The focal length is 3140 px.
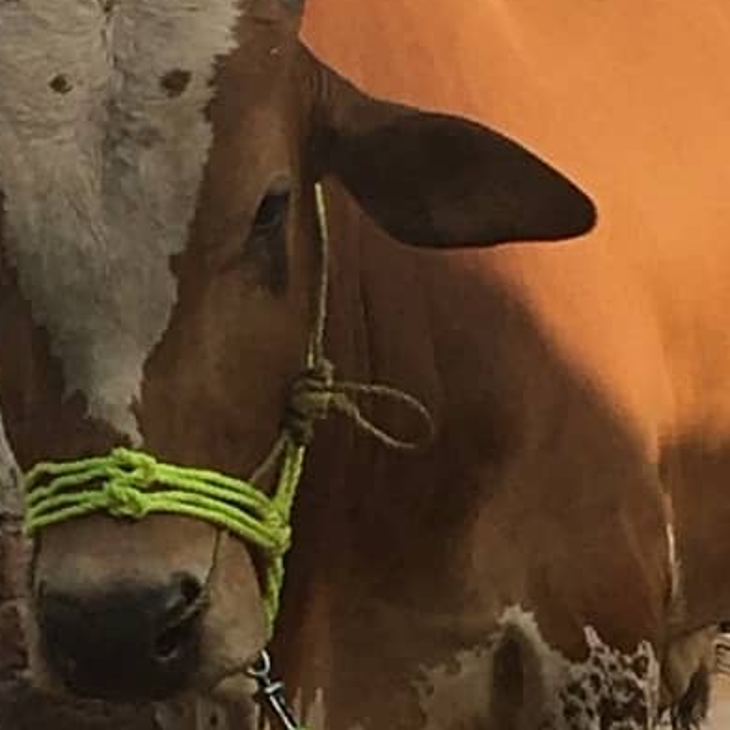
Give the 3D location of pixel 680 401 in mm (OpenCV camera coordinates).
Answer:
(317, 36, 3154)

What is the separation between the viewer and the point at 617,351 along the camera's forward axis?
303 cm

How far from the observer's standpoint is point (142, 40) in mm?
2546

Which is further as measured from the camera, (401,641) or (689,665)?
(689,665)

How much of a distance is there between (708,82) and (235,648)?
1098 mm

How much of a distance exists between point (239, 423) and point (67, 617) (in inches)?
10.1

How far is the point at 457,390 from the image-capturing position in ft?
9.57

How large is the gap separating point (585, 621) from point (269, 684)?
32 centimetres

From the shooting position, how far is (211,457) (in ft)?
8.38

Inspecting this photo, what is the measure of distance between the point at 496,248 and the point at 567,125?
9.9 inches

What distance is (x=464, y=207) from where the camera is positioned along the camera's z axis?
8.80 feet

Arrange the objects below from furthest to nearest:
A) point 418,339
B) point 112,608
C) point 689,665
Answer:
point 689,665 > point 418,339 > point 112,608

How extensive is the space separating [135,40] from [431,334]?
1.65 feet

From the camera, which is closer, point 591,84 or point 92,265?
point 92,265

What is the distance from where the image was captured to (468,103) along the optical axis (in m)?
3.07

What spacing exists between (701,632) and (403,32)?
85 centimetres

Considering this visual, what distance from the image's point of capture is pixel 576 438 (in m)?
2.96

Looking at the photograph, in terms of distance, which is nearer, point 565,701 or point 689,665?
point 565,701

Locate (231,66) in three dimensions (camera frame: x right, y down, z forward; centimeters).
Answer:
(-11, -24, 257)

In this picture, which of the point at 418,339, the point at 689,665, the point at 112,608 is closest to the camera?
the point at 112,608

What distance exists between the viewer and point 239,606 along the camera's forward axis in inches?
101

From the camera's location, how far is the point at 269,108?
2586 mm

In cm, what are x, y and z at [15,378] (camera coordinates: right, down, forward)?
(-29, 1, 258)
